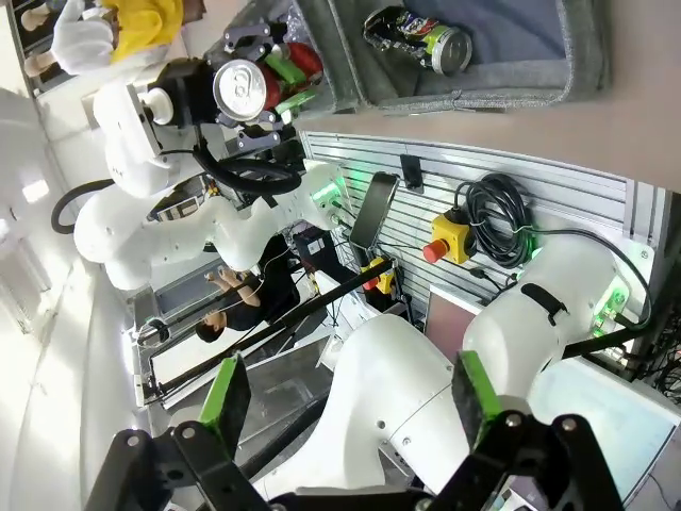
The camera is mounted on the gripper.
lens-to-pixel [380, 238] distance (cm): 105.1
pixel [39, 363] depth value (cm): 200.2
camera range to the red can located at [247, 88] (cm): 29.4
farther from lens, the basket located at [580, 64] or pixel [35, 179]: pixel [35, 179]
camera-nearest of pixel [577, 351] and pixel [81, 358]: pixel [577, 351]
